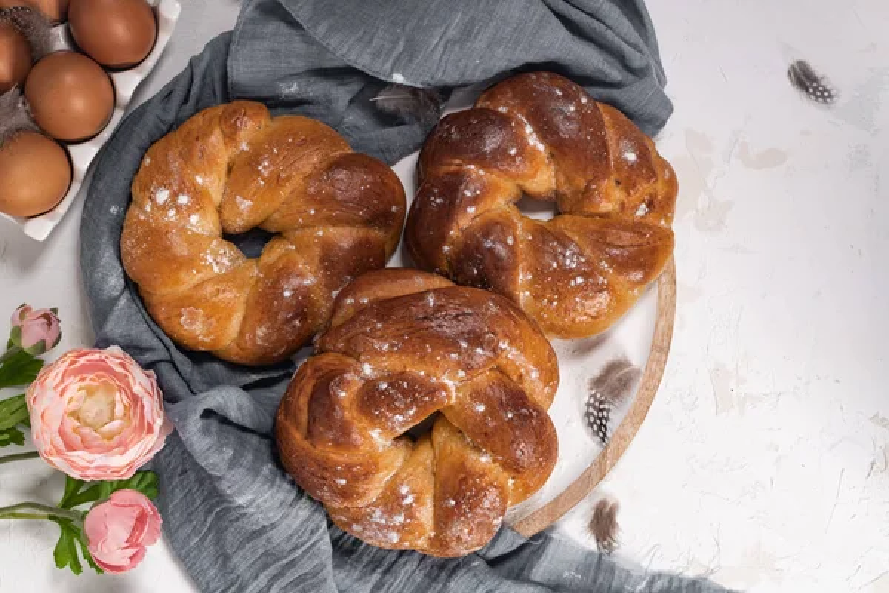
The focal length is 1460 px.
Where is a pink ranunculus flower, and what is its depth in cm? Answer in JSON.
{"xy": [97, 414], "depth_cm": 68.5}
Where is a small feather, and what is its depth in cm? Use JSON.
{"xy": [609, 395], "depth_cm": 78.2}
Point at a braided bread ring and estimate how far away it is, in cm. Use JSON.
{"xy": [409, 384], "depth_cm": 70.4}
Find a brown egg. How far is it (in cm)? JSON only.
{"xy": [70, 97], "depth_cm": 73.0}
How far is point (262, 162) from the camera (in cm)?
74.4
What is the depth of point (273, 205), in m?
0.751
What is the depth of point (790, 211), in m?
0.832
